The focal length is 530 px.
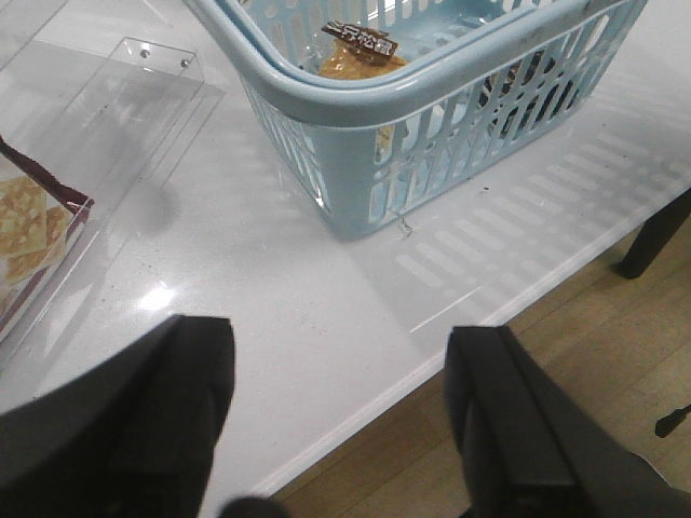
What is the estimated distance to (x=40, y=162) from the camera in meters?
0.476

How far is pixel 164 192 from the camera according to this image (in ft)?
1.486

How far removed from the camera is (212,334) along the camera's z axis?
0.107 metres

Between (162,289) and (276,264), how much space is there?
8.9 centimetres

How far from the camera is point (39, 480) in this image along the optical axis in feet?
0.210

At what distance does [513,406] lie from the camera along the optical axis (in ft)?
0.283

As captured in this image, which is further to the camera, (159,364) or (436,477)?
(436,477)

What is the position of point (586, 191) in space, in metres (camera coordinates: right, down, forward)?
(0.195, -0.035, 0.432)

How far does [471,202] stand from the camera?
43.1 centimetres

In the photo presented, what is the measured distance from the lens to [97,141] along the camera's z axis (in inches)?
19.09

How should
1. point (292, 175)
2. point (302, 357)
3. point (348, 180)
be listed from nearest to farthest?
1. point (348, 180)
2. point (302, 357)
3. point (292, 175)

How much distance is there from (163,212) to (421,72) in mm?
274

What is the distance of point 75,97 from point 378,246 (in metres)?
0.336

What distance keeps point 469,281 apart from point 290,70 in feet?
0.714

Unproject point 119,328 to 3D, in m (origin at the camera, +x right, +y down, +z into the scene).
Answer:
(-0.167, 0.069, 0.392)

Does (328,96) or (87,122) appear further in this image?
(87,122)

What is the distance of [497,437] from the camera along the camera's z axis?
8.0cm

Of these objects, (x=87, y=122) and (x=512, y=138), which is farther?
(x=87, y=122)

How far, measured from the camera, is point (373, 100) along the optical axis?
0.802ft

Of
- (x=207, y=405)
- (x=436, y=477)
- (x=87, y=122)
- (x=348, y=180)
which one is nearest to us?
(x=207, y=405)

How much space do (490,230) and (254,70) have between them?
0.776ft

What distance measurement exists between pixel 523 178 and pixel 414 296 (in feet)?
0.465

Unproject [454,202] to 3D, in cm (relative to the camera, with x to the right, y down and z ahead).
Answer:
(8.8, -2.7, 43.2)
